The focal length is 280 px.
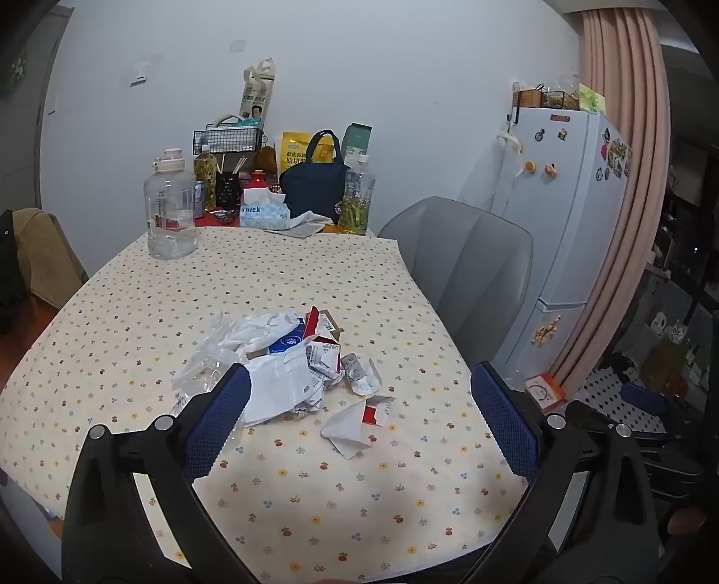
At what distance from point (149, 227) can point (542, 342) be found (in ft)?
4.971

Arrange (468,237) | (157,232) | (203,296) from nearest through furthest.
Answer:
(203,296), (157,232), (468,237)

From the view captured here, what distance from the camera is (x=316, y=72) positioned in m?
0.860

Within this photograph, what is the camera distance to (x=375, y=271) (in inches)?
23.08

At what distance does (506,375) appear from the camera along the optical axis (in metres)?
1.038

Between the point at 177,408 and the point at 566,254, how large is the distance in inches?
48.11

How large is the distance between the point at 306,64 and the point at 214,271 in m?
0.951

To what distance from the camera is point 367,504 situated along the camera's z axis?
0.177m

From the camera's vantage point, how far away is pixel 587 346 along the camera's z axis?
1.080 meters

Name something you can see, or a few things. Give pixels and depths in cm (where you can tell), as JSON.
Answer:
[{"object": "tissue box", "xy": [263, 214], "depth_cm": 68.1}, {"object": "big water jug", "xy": [171, 216]}, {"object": "flowered tablecloth", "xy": [315, 279], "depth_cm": 50.8}, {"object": "navy bag", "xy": [315, 184], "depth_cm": 77.9}, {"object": "loose carton scrap", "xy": [360, 420], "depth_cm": 22.4}]

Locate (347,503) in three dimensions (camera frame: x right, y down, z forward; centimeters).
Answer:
(-1.0, 17.6, 17.5)

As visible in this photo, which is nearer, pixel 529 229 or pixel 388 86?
pixel 388 86

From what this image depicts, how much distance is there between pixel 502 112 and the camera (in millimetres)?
1052

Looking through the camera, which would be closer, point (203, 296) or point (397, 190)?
point (203, 296)

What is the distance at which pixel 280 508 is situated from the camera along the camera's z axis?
0.525ft

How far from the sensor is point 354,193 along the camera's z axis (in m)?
0.741

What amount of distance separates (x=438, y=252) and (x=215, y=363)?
68.5 centimetres

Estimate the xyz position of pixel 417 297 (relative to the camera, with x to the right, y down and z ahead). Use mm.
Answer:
(111, 17, 518)
